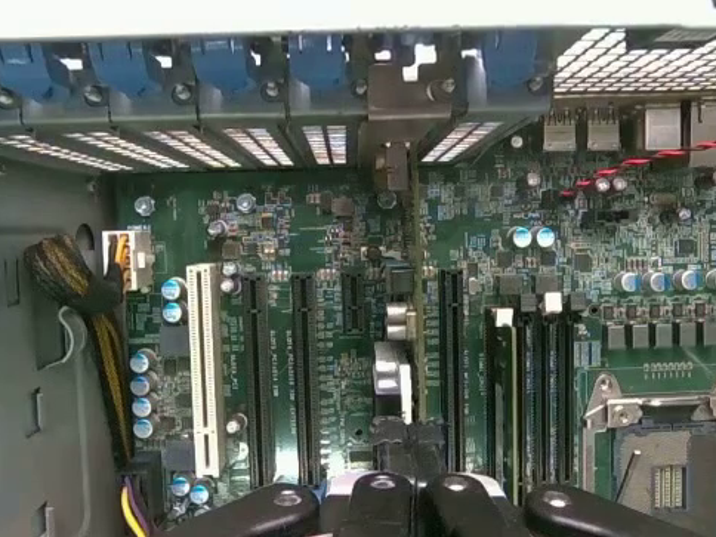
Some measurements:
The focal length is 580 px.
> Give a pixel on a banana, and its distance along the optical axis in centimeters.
Not found.
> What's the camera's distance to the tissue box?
Not found.
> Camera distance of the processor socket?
Approx. 24.9 centimeters.
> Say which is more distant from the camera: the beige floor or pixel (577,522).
Not in frame.
